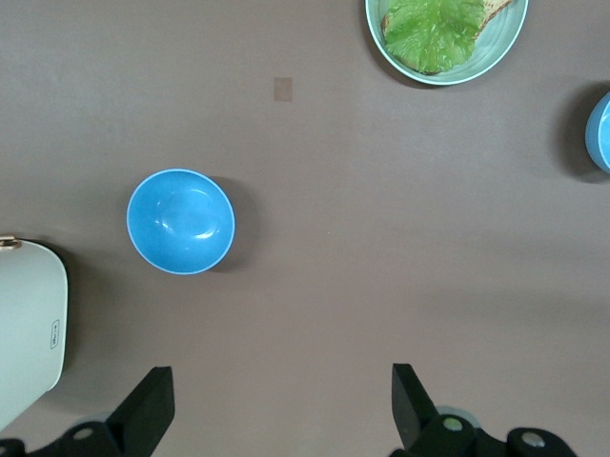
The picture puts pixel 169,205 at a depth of 500 millimetres.
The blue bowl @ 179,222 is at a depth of 507 millimetres.
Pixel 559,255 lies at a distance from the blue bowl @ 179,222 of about 544 millimetres.
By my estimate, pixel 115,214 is 511 millimetres from the camera.
